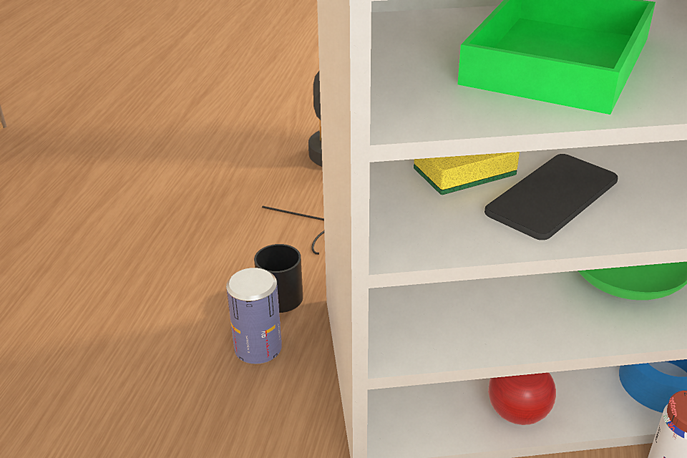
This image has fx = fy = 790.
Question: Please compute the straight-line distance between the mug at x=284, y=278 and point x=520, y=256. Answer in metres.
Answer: 0.44

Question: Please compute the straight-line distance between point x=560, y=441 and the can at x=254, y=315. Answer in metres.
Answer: 0.41

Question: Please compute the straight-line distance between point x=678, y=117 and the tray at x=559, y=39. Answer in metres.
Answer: 0.19

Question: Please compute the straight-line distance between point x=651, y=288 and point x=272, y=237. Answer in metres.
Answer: 0.62

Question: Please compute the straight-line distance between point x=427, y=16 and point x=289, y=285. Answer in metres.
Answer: 0.43

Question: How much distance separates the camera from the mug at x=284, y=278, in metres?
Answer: 1.12

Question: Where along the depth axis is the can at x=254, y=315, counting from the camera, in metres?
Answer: 1.02

